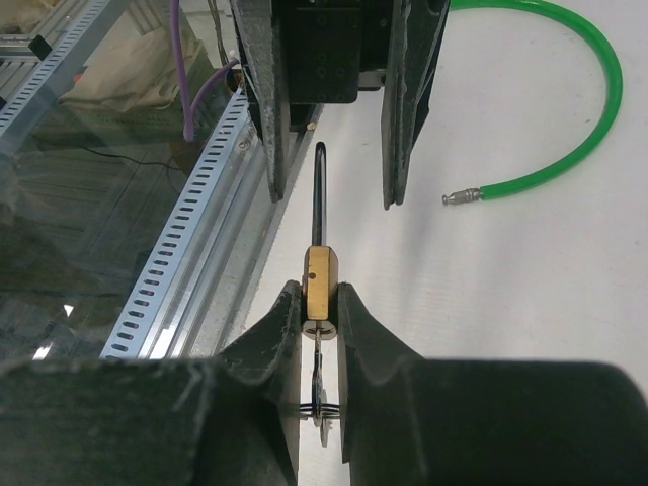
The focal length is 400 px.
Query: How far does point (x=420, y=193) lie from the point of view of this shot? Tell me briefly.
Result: Approximately 375 mm.
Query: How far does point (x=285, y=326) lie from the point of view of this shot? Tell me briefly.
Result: Approximately 100 mm.
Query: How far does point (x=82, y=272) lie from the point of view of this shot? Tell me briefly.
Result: Approximately 421 mm.
